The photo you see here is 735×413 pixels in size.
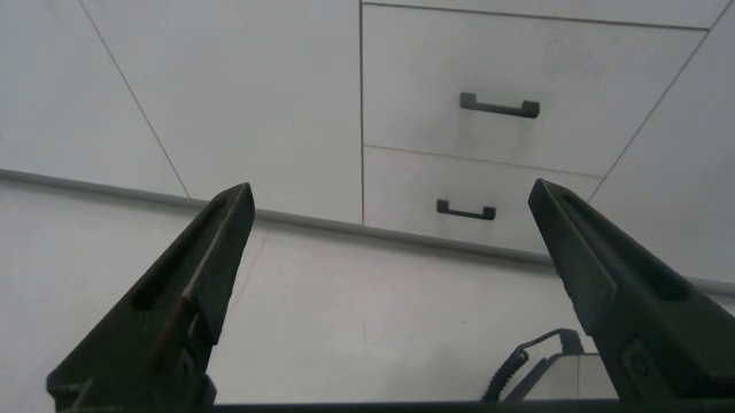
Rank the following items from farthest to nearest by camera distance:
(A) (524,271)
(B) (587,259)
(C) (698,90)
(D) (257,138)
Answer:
1. (A) (524,271)
2. (D) (257,138)
3. (C) (698,90)
4. (B) (587,259)

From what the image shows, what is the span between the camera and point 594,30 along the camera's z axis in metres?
0.416

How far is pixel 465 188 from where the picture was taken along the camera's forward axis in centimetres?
64.6

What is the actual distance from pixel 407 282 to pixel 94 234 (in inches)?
28.94

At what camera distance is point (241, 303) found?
2.527ft

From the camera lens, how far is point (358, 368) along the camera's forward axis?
0.699 m

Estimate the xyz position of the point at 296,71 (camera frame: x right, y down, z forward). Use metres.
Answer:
(-0.095, -0.200, 0.528)

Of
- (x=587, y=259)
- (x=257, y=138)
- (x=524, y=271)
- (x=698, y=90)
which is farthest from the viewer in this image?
(x=524, y=271)

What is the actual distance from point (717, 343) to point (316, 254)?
0.799 m

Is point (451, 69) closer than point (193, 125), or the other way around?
point (451, 69)

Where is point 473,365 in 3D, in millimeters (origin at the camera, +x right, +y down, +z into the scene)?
(209, 291, 711)

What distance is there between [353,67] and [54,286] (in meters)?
0.785

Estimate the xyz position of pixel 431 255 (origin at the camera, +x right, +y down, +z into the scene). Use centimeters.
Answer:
(15.3, 9.7, 86.0)

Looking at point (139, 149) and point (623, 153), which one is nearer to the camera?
point (623, 153)

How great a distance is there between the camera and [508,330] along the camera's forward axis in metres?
0.756

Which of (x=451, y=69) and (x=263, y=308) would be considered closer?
(x=451, y=69)

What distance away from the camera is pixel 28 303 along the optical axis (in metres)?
0.764

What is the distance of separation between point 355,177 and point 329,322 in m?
0.299

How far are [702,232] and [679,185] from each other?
146mm

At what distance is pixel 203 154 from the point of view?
704mm

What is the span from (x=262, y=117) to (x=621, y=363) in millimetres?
597

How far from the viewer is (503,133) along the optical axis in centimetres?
54.5

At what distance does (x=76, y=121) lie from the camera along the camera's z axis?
2.287 feet
